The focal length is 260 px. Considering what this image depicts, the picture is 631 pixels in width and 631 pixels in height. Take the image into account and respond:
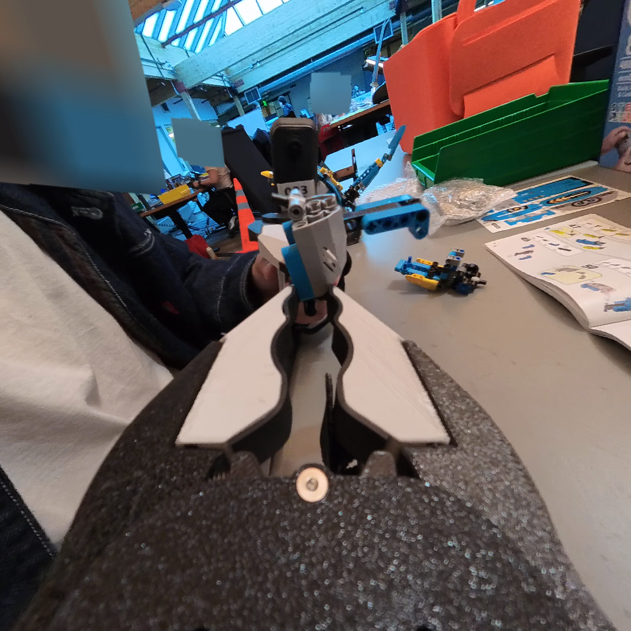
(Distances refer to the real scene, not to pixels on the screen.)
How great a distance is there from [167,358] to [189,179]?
3.834 m

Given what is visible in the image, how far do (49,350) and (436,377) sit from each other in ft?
0.888

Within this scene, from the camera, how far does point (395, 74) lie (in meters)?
0.756

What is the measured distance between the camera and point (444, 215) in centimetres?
41.8

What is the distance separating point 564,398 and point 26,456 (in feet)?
1.214

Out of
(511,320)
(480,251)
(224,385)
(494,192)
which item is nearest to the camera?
(224,385)

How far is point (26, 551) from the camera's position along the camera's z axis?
0.155 meters

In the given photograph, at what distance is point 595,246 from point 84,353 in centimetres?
52.4

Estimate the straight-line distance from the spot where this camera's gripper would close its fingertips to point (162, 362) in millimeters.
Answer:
273

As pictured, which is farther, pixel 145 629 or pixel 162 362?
pixel 162 362

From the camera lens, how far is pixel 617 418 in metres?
0.172

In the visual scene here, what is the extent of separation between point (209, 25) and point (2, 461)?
7.519 meters

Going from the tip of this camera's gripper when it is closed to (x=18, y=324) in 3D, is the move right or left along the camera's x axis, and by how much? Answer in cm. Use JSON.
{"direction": "left", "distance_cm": 21.3}

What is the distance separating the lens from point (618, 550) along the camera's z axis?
13.1cm

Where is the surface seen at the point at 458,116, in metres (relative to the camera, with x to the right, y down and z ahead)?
(0.334, -0.466, 0.620)

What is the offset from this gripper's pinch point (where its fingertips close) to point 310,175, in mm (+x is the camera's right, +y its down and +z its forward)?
(-4, -127, 117)

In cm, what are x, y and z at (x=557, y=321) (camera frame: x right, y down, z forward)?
(22.1, 0.6, 24.1)

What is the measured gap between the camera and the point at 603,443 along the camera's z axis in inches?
6.49

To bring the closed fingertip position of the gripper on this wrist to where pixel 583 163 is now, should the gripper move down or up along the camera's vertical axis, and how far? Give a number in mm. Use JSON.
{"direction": "up", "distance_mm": 250}

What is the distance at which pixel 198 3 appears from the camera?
15.299ft

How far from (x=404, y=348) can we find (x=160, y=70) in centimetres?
734.3

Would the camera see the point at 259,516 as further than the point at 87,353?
No

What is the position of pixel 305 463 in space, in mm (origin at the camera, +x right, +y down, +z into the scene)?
(-8, 120, 215)

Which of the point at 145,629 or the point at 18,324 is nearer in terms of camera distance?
the point at 145,629

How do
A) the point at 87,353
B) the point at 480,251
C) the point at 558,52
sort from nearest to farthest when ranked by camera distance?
the point at 87,353, the point at 480,251, the point at 558,52

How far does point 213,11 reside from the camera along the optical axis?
4774 millimetres

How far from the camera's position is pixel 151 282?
12.30 inches
